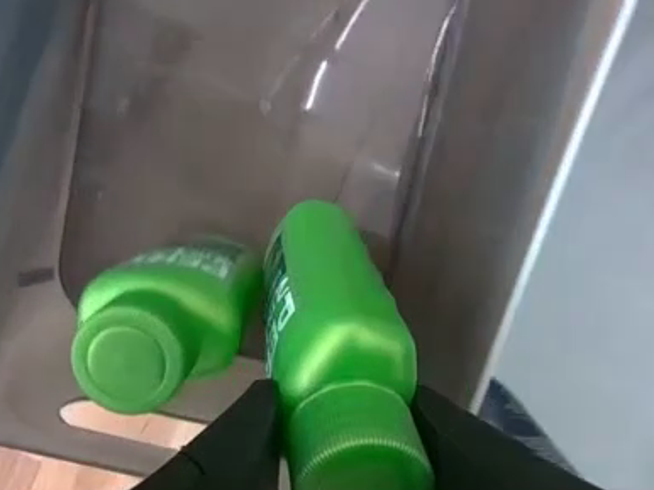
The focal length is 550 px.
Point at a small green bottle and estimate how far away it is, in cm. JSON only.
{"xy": [332, 346], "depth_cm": 9.7}
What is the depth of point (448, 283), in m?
0.16
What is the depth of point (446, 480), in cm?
8.0
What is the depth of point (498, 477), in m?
0.07
